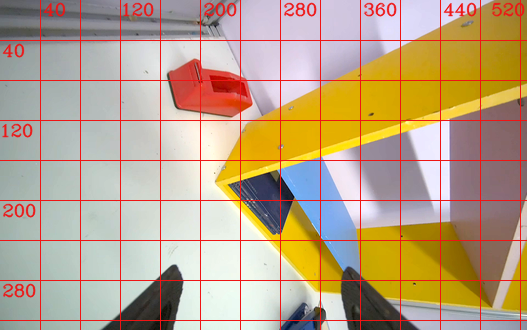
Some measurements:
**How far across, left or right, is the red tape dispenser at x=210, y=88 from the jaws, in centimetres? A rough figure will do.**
left by 9 cm

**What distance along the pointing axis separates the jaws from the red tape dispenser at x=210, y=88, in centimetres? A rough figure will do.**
roughly 28 cm

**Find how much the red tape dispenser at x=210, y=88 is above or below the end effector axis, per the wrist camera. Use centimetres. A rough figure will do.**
up by 6 cm

